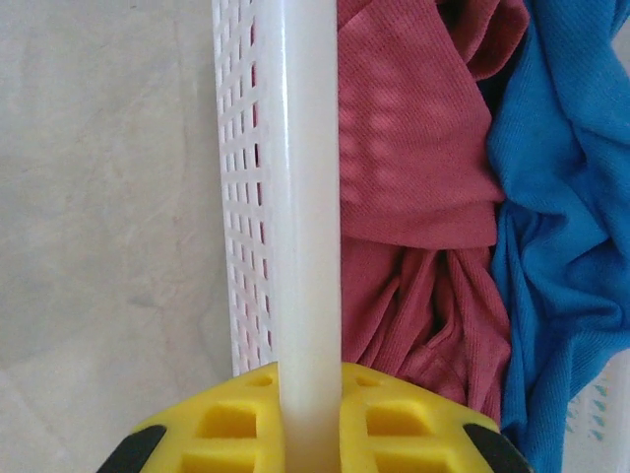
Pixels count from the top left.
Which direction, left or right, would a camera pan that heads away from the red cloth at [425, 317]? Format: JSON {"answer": "left"}
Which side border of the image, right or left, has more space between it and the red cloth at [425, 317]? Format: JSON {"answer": "left"}
